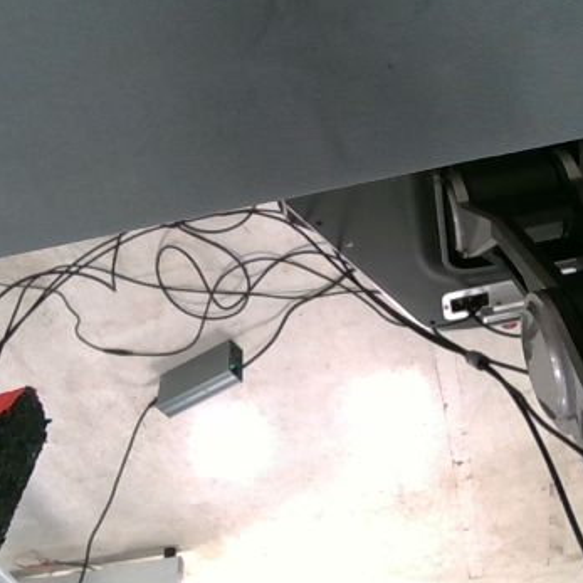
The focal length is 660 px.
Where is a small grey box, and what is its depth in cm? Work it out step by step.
Position in the image: (202, 382)
Edge pixels: (154, 400), (243, 356)
Span in pixels = √((243 - 154)² + (400 - 356)²) = 99 px
Real span ≈ 20.7 cm
Distance from the camera = focal length · real span / span in pixels = 660 · 20.7 / 99 = 138.0 cm
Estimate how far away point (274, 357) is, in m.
1.325
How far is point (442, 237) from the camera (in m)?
0.866
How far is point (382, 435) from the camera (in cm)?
147.8
